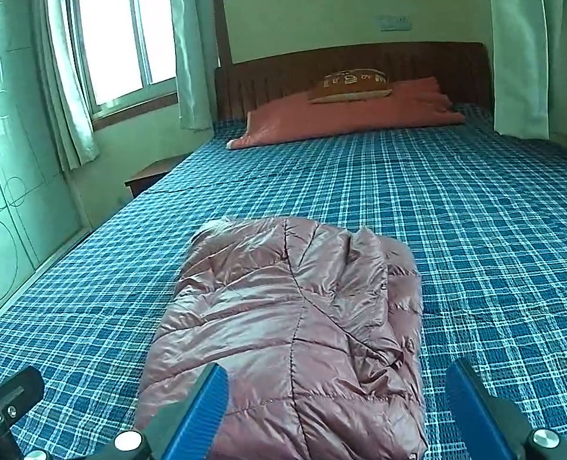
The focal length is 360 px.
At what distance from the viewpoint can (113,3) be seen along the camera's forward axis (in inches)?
75.25

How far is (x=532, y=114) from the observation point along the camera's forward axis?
0.790 meters

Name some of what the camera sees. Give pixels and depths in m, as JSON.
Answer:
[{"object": "wooden headboard", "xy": [412, 59], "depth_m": 1.687}, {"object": "folded pink quilted jacket", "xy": [287, 338], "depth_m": 0.303}]

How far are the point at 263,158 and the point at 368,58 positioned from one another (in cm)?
96.9

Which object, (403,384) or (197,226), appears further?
(197,226)

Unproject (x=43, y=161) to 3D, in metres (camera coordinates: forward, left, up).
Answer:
(2.115, 1.714, 0.535)

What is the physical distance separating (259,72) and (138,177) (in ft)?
2.868

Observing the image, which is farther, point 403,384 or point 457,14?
point 457,14

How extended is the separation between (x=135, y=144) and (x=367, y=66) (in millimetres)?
1505

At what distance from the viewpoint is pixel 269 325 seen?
325 millimetres

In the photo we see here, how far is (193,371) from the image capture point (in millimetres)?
298

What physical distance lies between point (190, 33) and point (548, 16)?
163.2 cm

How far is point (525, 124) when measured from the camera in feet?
2.652

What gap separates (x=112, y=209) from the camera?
241.9 cm

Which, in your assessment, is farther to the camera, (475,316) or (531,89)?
(531,89)

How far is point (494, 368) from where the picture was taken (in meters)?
0.299

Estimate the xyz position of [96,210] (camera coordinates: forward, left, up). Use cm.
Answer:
(244.8, 140.4, 17.8)

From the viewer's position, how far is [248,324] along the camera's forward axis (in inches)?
13.22
